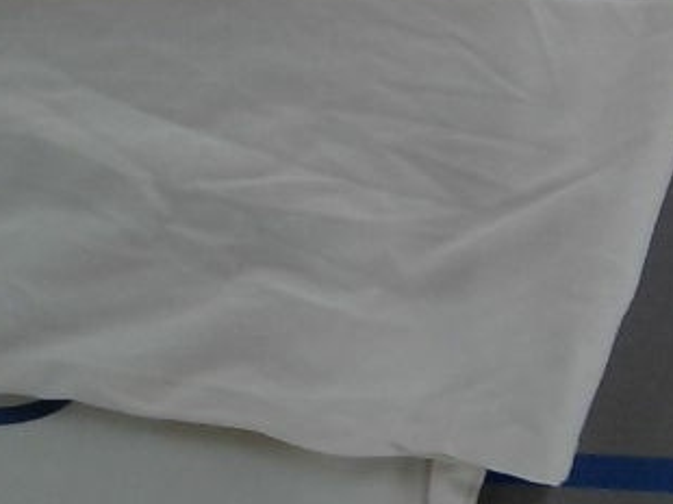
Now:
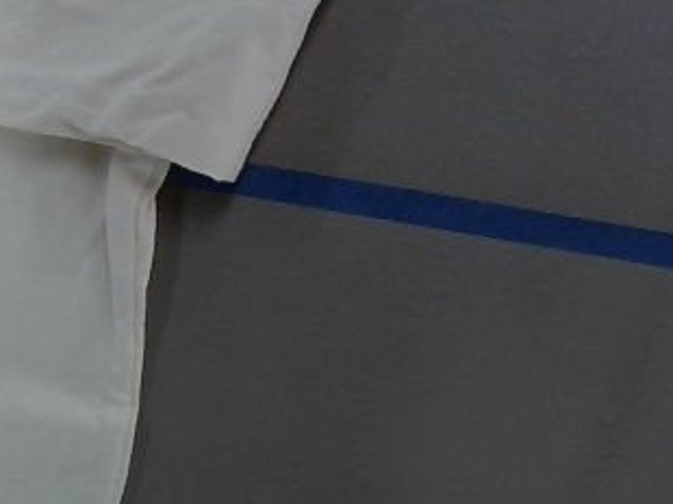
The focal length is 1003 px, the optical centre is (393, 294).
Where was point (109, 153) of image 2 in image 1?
[430, 464]
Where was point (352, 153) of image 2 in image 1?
[665, 433]
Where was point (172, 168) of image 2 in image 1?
[488, 468]
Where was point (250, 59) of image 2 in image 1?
[575, 363]
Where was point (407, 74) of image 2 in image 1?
out of view
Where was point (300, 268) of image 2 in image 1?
out of view
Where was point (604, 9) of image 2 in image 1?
out of view
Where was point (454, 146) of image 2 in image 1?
out of view
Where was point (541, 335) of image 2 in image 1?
out of view
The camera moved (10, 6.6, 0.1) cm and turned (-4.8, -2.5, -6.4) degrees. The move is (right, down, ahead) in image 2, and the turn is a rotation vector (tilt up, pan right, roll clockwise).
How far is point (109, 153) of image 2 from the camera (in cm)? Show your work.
Same point in image 1: (430, 464)
Lens distortion: small
With the camera's turn undone = (430, 464) rotated by (4.8, 2.5, 6.4) degrees = (459, 384)
Disparity in x = 459 - 109 = 350 px
Pixels from centre = 459 - 393 = 66 px
Depth = (focal length * move right - pixels from centre * move ahead) / disparity = (1003 * 10 - 66 * 0.1) / 350 = (10030 - 6.6) / 350 = 10023.4 / 350 = 28.6 cm
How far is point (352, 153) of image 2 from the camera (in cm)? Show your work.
Same point in image 1: (665, 433)
Lens distortion: small
With the camera's turn undone = (665, 433) rotated by (4.8, 2.5, 6.4) degrees = (697, 381)
Disparity in x = 697 - 352 = 345 px
Pixels from centre = 697 - 393 = 304 px
Depth = (focal length * move right - pixels from centre * move ahead) / disparity = (1003 * 10 - 304 * 0.1) / 345 = (10030 - 30.4) / 345 = 9999.6 / 345 = 29.0 cm
